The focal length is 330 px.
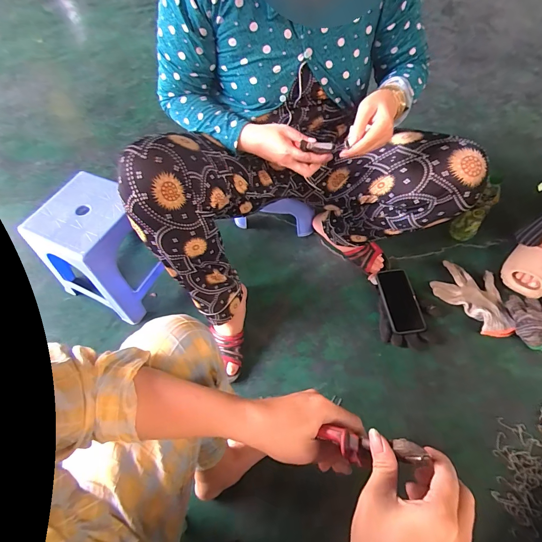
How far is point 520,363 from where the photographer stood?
76.3cm

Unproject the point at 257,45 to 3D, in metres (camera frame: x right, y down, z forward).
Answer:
(-0.024, -0.384, 0.567)

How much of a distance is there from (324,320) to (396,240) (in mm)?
327

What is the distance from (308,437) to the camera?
32.5 cm

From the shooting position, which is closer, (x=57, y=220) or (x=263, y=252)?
(x=57, y=220)

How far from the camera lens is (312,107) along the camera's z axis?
2.202 ft

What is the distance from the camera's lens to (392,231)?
766 mm

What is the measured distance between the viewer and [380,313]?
84.1 cm

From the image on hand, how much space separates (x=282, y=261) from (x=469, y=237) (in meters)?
0.537

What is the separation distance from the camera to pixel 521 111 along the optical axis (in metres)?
1.312

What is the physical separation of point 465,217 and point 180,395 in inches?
34.39

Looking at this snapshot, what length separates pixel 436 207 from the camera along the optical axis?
0.611m

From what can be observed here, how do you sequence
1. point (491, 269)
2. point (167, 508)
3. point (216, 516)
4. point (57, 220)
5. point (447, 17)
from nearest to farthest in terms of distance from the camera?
point (167, 508) → point (216, 516) → point (57, 220) → point (491, 269) → point (447, 17)

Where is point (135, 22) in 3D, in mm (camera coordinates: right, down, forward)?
(-796, -1457, 1952)

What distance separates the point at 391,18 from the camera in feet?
1.931

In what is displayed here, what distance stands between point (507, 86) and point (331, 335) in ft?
4.510

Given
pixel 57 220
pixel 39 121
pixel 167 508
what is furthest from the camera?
pixel 39 121

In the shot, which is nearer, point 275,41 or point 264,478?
point 275,41

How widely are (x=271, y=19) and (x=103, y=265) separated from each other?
58.1 centimetres

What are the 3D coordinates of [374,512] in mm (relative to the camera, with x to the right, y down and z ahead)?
(79, 183, 253)

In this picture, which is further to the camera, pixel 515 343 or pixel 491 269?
pixel 491 269

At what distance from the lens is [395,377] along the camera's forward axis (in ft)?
2.546

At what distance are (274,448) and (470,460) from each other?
576mm
